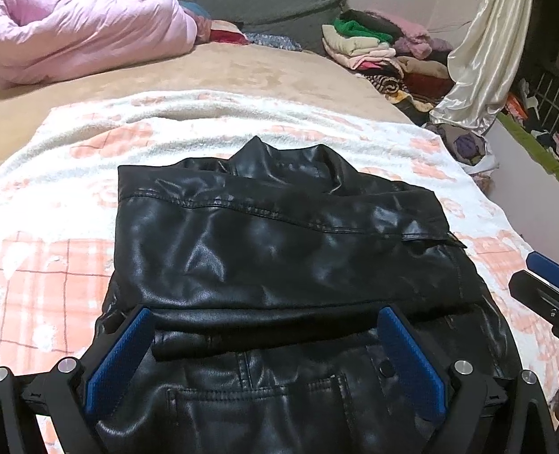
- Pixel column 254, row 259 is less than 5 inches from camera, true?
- no
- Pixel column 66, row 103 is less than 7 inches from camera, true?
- no
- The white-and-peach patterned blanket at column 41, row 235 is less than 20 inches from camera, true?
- yes
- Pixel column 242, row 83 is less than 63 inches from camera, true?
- yes
